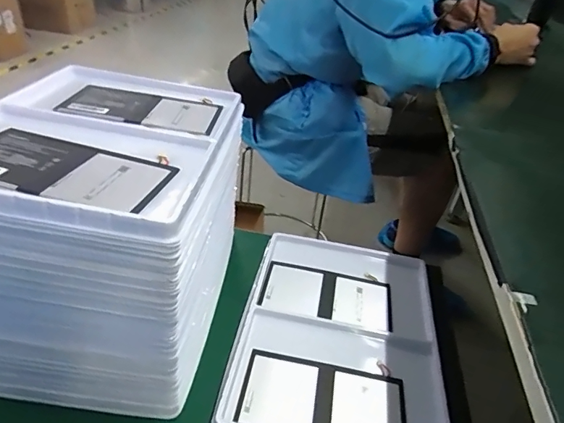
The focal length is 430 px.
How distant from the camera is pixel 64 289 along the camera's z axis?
1.153 ft

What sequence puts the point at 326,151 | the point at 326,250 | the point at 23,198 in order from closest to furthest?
1. the point at 23,198
2. the point at 326,250
3. the point at 326,151

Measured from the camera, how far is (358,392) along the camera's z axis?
497mm

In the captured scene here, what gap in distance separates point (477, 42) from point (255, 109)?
1.689 feet

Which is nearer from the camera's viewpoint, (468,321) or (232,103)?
(232,103)

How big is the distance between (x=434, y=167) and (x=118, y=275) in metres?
0.965

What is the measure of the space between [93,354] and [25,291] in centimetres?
8.3

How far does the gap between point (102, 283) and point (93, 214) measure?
2.49 inches

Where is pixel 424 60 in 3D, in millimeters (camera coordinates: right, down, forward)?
(234, -248, 704)

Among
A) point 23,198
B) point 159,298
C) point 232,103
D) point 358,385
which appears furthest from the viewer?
point 232,103

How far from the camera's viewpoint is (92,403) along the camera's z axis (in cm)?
43.4

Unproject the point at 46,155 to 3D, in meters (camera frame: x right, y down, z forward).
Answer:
(-0.211, -0.050, 0.386)

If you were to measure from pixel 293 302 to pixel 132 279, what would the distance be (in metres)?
0.272

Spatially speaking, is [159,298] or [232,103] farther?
[232,103]

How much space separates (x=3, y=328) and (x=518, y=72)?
3.278 ft

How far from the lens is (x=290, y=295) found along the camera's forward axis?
1.914 feet

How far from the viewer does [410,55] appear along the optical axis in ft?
2.318

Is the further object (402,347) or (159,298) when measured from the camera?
(402,347)

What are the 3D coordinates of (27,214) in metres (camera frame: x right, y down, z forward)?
(-0.189, 0.002, 0.319)

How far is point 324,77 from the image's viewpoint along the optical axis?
36.81 inches

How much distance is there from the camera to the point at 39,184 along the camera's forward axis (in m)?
0.349

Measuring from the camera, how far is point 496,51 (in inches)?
31.59

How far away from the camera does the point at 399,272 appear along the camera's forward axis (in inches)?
25.95
